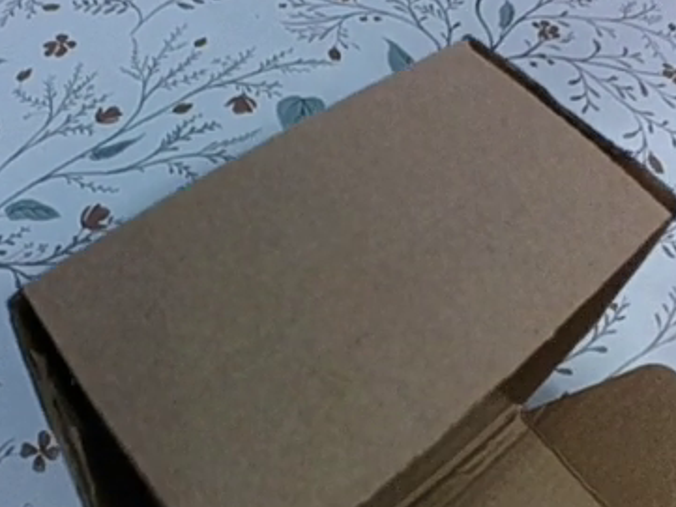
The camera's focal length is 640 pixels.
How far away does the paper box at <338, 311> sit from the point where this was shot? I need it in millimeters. About 94 mm.
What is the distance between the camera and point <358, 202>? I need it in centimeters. About 10.5 cm.
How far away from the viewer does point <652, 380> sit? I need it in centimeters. About 20.4 cm.
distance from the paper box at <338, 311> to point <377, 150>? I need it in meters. About 0.034 m.
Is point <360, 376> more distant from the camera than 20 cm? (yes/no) No.
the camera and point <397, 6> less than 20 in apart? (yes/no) Yes.
